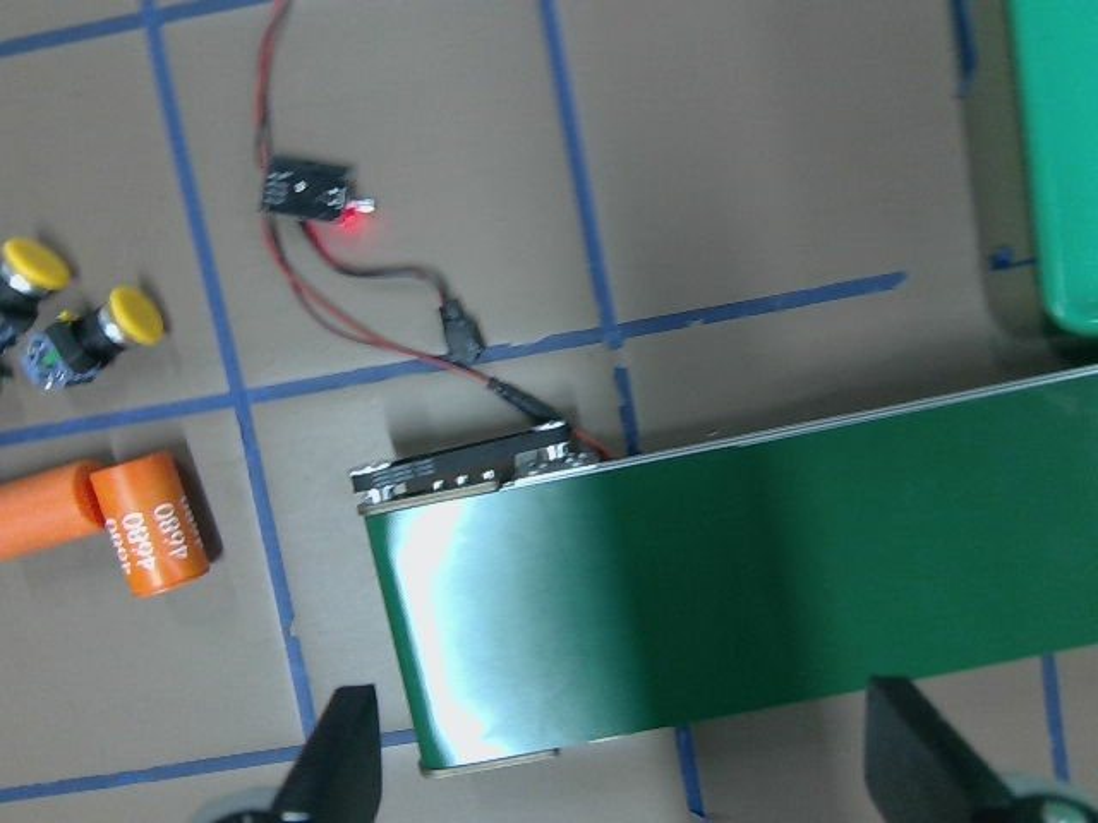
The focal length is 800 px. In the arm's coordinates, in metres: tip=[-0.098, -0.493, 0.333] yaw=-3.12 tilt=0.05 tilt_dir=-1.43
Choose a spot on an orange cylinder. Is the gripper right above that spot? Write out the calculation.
Orange cylinder: at (143, 498)
Where the gripper would land: (583, 485)
Gap right in the image ≈ -0.263 m
Gap up in the image ≈ -0.007 m
Image right, in the arm's axes = (cos(yaw), sin(yaw)) = (cos(-3.12), sin(-3.12)) = (-1.000, -0.022)
Image up, in the arm's axes = (-sin(yaw), cos(yaw)) = (0.022, -1.000)
Move = gap right × image right + gap up × image up = -0.263 × (-1.000, -0.022) + (-0.007) × (0.022, -1.000) = (0.263, 0.013) m
Goal = tip + move = (-0.098, -0.493) + (0.263, 0.013) = (0.165, -0.480) m
Distance to move = √(0.263² + 0.013²) = 0.263 m
Lined up (within 0.02 m)? 0.263 ≥ 0.02, so no
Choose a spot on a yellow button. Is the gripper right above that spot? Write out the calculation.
Yellow button: at (134, 312)
Where the gripper would land: (583, 485)
Gap right in the image ≈ -0.268 m
Gap up in the image ≈ 0.104 m
Image right, in the arm's axes = (cos(yaw), sin(yaw)) = (cos(-3.12), sin(-3.12)) = (-1.000, -0.022)
Image up, in the arm's axes = (-sin(yaw), cos(yaw)) = (0.022, -1.000)
Move = gap right × image right + gap up × image up = -0.268 × (-1.000, -0.022) + 0.104 × (0.022, -1.000) = (0.270, -0.098) m
Goal = tip + move = (-0.098, -0.493) + (0.270, -0.098) = (0.172, -0.591) m
Distance to move = √(0.270² + (-0.098)²) = 0.287 m
Lined up (within 0.02 m)? 0.287 ≥ 0.02, so no
